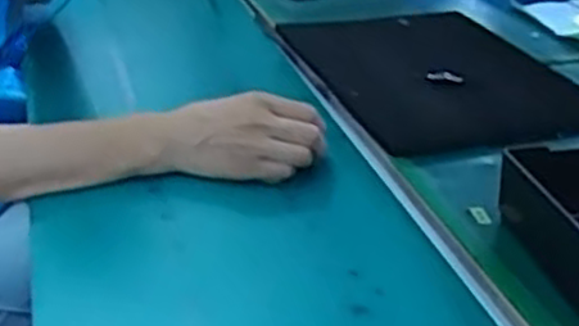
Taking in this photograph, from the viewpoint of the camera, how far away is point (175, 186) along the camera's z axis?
78.1 cm

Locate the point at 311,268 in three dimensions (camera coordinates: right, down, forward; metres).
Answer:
(0.016, 0.077, 0.668)

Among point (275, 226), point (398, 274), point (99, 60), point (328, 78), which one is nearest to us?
point (398, 274)

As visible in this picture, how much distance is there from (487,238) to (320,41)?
16.47 inches

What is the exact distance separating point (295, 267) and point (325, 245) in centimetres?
3.6

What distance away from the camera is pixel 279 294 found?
0.651 meters

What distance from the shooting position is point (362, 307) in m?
0.628

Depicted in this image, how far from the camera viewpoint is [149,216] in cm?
73.3

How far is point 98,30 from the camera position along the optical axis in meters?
1.176

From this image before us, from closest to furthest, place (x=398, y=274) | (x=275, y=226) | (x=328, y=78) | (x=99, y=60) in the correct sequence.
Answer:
(x=398, y=274) < (x=275, y=226) < (x=328, y=78) < (x=99, y=60)

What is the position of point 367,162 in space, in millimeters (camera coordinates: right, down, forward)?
(70, -1, 806)

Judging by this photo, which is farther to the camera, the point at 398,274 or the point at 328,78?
the point at 328,78

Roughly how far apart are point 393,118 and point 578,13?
0.357 metres

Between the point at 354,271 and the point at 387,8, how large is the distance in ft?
2.035

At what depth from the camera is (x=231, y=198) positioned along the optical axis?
0.765 metres

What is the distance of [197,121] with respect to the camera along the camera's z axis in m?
0.769

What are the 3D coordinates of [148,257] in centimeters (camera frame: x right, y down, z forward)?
(-10.7, 7.1, 69.3)

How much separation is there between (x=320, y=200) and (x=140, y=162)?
0.157 meters

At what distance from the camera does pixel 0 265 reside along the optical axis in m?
0.962

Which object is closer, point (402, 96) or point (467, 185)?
point (467, 185)

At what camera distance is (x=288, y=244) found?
706mm

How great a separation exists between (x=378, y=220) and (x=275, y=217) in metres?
0.083

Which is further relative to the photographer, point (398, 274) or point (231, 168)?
point (231, 168)
